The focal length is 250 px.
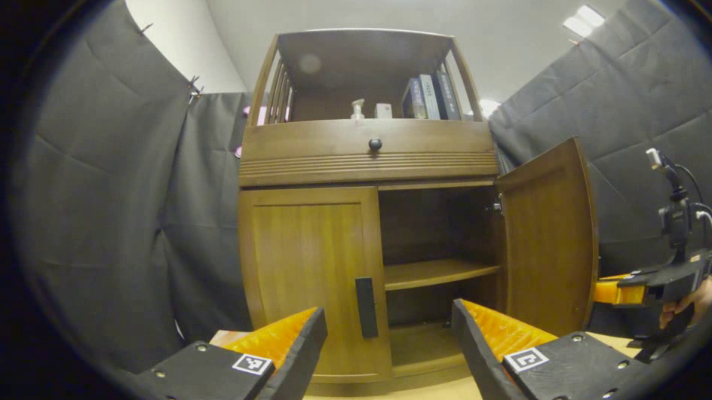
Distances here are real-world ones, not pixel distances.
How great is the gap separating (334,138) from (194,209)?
837 mm

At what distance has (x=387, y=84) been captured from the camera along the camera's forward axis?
3.020 feet

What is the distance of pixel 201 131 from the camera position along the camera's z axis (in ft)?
3.412

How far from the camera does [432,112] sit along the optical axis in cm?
69.0

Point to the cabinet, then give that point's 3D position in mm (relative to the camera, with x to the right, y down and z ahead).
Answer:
[366, 163], at (20, -87, 494)

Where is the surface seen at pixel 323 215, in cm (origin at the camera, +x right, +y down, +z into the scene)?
(-6.3, 3.4, 46.9)

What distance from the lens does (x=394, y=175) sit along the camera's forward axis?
0.489 m

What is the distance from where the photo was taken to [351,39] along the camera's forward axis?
0.680 meters

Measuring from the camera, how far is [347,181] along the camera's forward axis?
0.488m

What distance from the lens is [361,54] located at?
29.68 inches

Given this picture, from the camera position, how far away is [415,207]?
0.839m

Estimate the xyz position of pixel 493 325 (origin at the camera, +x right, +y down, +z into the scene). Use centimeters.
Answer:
(7.1, 7.9, 9.7)

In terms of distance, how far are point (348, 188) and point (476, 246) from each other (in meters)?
0.413

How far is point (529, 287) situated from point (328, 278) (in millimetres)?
411

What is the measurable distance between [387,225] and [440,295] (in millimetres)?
377

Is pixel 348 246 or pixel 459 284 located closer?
pixel 348 246

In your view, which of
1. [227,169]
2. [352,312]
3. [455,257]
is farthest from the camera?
[227,169]

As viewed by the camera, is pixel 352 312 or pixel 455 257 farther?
pixel 455 257
